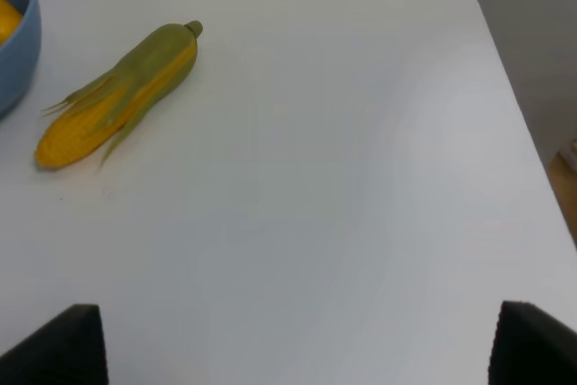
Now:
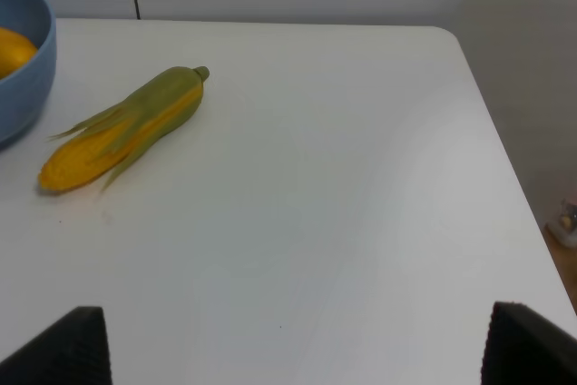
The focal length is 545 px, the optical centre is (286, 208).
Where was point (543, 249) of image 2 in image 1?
[553, 206]
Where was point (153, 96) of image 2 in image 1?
[145, 61]
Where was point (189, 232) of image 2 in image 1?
[191, 205]
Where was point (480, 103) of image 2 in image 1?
[490, 45]
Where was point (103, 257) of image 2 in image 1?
[108, 234]
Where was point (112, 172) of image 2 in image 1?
[110, 142]
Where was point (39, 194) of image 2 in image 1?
[37, 170]
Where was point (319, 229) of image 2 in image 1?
[323, 195]
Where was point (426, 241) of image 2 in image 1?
[433, 202]
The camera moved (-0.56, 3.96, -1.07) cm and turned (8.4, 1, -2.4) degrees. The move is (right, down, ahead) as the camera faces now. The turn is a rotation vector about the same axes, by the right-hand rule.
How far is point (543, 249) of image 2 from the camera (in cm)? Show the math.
Same point in image 1: (553, 206)
Lens distortion: small
Without the rotation = (553, 206) rotated by (-8.4, -1, 2.4) degrees = (543, 297)
Disparity in y = 297 − 249 = 48 px
Pixels from centre = 297 − 208 = 89 px
Depth = (focal length × move down − pixels from centre × move ahead) ÷ disparity = (545 × 3.96 − 89 × (-1.07)) ÷ 48 = (2158.2 − (-95.23)) ÷ 48 = 2253.43 ÷ 48 = 46.9 cm
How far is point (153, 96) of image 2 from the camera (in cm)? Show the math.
Same point in image 1: (145, 61)
Lens distortion: small
Without the rotation = (145, 61) rotated by (-8.4, -1, 2.4) degrees = (143, 138)
Disparity in y = 138 − 96 = 42 px
Pixels from centre = 138 − 208 = -70 px
Depth = (focal length × move down − pixels from centre × move ahead) ÷ disparity = (545 × 3.96 − (-70) × (-1.07)) ÷ 42 = (2158.2 − 74.9) ÷ 42 = 2083.3 ÷ 42 = 49.6 cm
